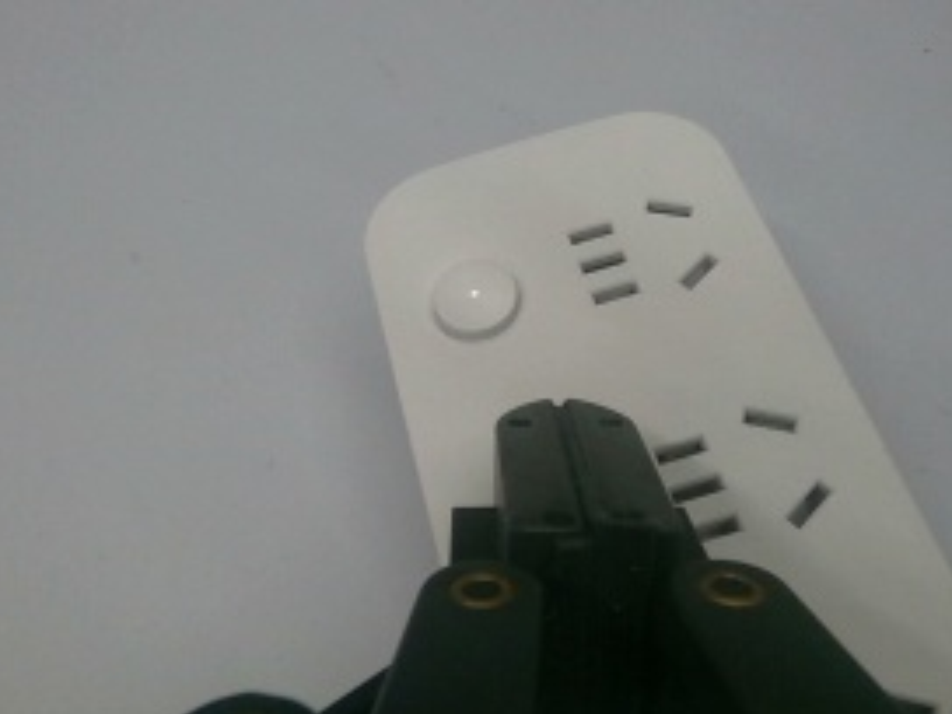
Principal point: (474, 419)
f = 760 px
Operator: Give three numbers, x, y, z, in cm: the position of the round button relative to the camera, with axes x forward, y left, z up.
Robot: 12.6, 0.0, 2.0
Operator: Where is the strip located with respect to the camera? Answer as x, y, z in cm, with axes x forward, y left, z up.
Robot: 12.2, -1.6, 1.4
